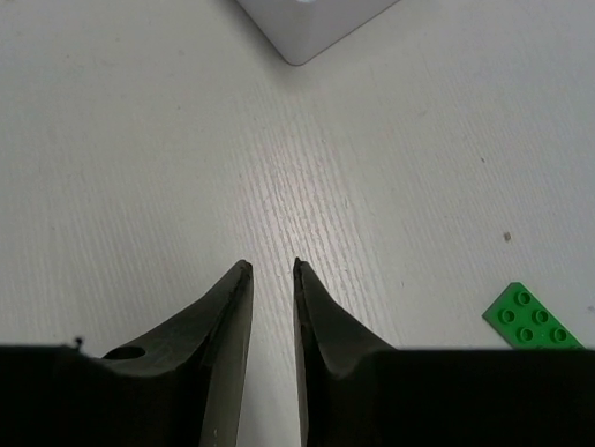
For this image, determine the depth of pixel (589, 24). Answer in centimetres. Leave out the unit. 34.6
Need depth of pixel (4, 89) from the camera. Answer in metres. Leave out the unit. 0.292
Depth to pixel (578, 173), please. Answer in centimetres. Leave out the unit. 32.2
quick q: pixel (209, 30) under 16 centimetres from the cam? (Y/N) N
